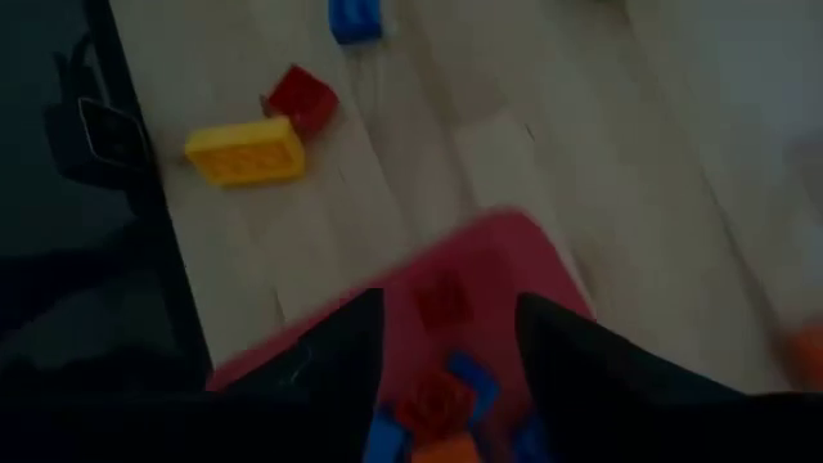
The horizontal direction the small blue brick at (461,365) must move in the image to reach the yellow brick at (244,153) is left.
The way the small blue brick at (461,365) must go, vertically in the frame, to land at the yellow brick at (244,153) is up.
